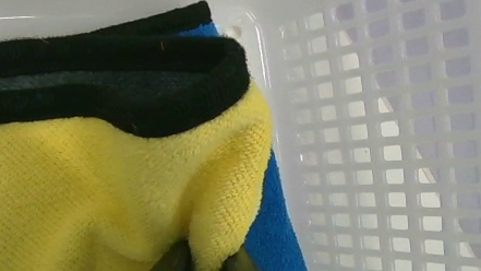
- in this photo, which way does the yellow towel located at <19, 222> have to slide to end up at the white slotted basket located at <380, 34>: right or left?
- Right
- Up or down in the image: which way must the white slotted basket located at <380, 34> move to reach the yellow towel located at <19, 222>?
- Down
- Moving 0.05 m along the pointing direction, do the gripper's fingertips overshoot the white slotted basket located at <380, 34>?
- No
